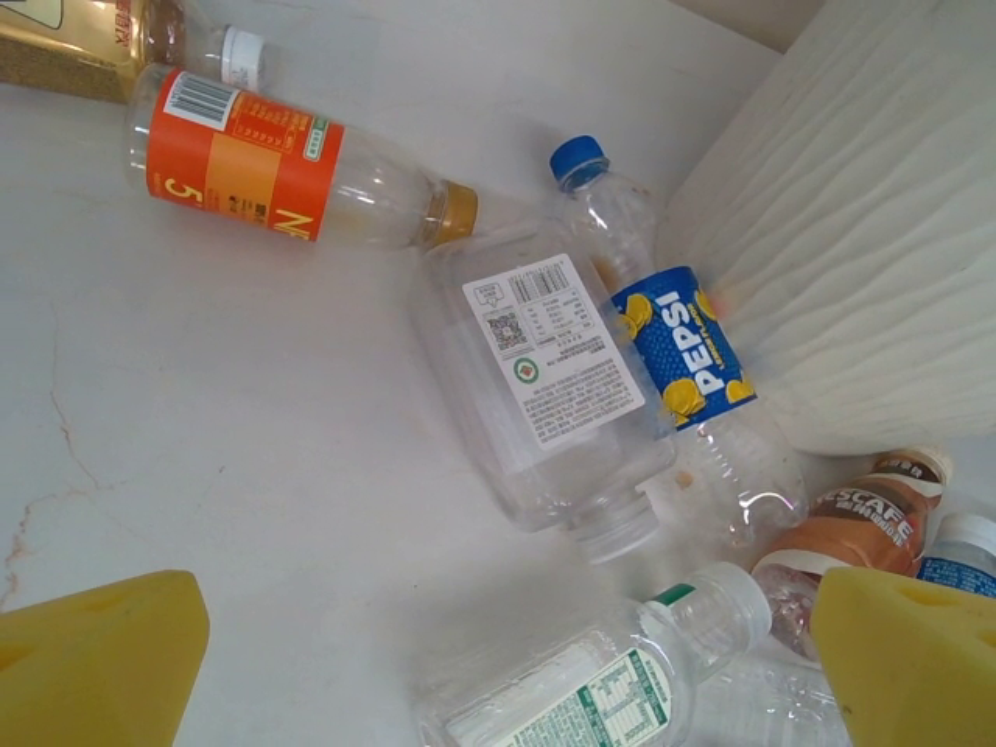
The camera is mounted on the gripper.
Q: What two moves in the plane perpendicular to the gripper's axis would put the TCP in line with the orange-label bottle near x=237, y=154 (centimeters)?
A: Shift 11.6 cm left and 4.3 cm up.
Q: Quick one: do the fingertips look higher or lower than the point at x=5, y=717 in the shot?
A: The fingertips are higher in the shot.
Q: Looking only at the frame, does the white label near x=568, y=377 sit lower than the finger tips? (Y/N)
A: N.
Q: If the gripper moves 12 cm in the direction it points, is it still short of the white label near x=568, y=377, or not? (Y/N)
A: Y.
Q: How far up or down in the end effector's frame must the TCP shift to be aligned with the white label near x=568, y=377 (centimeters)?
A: It's 5.2 cm down in the gripper's frame.
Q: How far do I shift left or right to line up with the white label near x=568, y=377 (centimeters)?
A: My estimate is 2.9 cm right.
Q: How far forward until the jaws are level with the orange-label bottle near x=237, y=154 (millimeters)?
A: 207 mm ahead.
